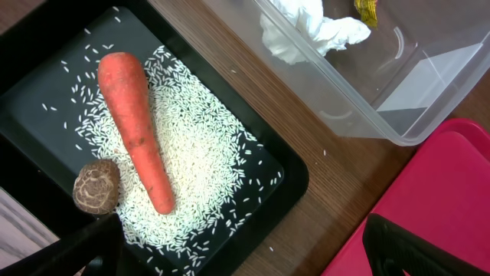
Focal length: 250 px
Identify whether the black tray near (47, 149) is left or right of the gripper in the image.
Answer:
left
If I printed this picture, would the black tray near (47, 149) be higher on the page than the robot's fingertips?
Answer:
yes
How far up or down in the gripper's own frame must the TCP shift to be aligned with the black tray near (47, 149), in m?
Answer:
down 0.037 m
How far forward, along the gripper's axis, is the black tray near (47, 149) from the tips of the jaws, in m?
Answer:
around 0.129 m
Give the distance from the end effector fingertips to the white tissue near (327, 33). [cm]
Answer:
around 21.3 cm
